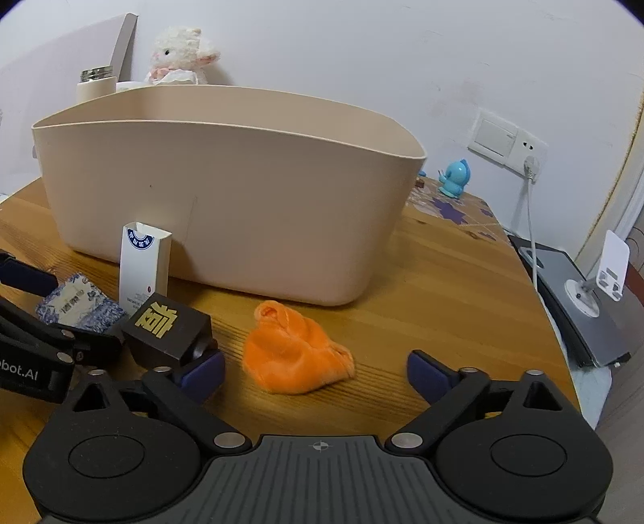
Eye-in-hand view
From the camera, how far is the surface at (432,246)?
Roughly 32.8cm
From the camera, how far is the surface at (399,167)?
Roughly 13.8cm
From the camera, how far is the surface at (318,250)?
Roughly 17.3cm
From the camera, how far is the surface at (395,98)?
Roughly 47.0cm
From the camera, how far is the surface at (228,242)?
Roughly 17.1cm
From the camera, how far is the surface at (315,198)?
Roughly 14.9cm
